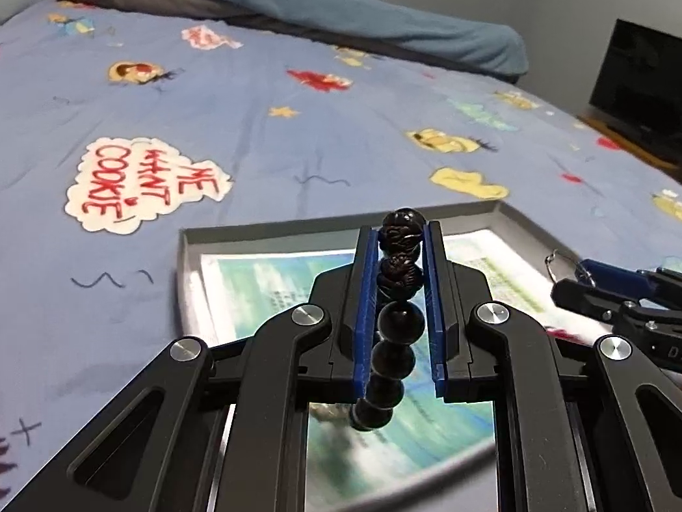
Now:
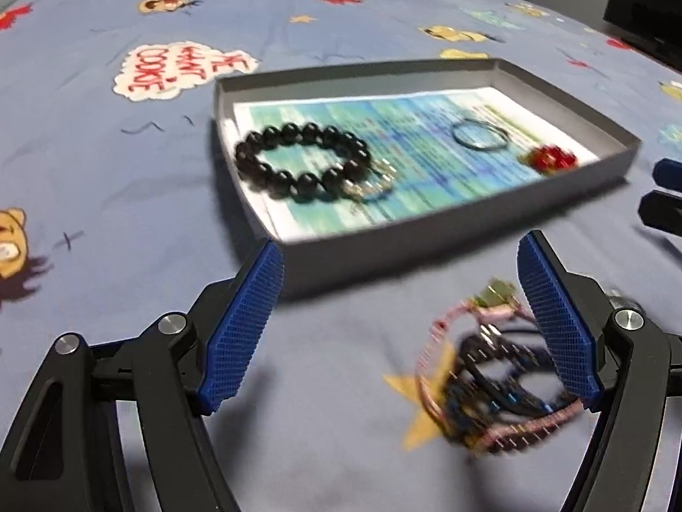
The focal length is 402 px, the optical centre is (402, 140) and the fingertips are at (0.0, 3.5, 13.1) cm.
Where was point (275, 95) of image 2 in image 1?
[248, 248]
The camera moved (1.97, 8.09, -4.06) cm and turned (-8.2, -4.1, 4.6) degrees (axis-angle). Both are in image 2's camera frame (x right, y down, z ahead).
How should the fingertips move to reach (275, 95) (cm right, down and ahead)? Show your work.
In image 1: (248, 248)
Lens distortion: too large to triangulate
Depth by eye ≈ 30.9 cm
Right of the camera ≈ -10.2 cm
Down from the camera ≈ -3.5 cm
Offset = (right, down, depth) − fingertips = (-10.2, -3.5, 30.9) − (0.0, 3.5, 13.1) = (-10.2, -7.0, 17.8) cm
Would the fingertips close on that exact spot? no
